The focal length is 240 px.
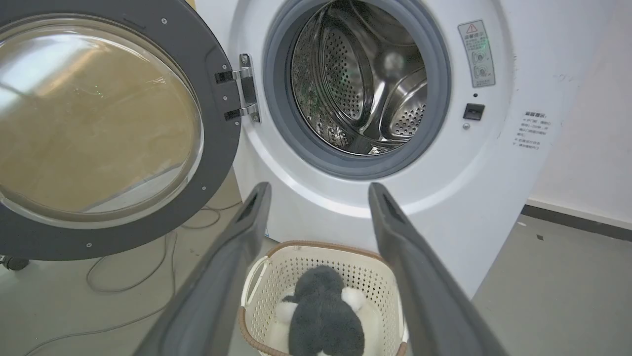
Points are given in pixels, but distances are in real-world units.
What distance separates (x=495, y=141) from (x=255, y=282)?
504 millimetres

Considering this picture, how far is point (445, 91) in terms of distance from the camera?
13.22 inches

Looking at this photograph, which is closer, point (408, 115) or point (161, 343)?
point (161, 343)

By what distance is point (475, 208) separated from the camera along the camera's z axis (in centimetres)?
37.9

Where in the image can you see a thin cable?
[139, 284]

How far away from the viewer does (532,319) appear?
1.776ft

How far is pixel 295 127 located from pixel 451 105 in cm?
31.2

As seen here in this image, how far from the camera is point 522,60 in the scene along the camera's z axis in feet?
0.868

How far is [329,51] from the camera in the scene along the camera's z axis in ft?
2.553

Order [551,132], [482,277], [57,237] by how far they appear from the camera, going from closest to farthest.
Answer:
1. [551,132]
2. [57,237]
3. [482,277]

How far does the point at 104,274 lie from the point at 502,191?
100.9 centimetres

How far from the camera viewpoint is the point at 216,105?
1.512 feet

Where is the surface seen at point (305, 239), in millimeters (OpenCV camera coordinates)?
(-24, 171, 653)

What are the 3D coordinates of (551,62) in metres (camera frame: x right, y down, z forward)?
(0.261, -0.126, 0.252)

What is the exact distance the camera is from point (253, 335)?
0.441 m

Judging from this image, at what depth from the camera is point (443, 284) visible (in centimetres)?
6.5

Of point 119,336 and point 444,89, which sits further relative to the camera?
point 119,336

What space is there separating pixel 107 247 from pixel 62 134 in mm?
213
